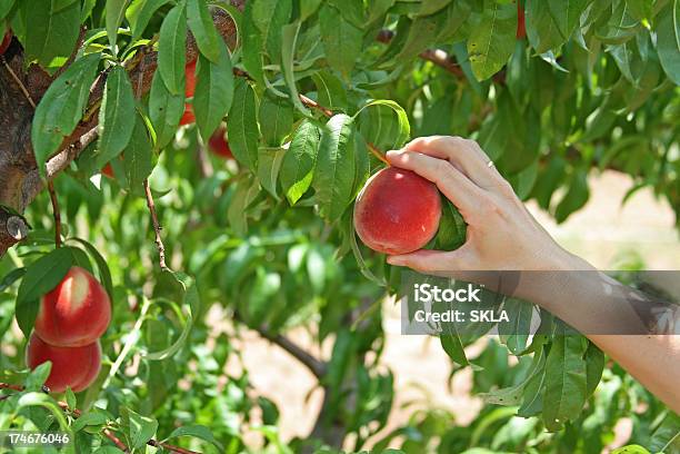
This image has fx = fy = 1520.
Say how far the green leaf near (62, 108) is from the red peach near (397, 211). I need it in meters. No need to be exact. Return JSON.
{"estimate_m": 0.3}
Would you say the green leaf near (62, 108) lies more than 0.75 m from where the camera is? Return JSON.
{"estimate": true}
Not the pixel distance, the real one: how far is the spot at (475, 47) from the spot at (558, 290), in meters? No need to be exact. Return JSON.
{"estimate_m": 0.2}
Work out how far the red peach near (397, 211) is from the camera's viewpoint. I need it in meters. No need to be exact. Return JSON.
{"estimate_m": 1.3}
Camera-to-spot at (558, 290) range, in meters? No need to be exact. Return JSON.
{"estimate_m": 1.4}
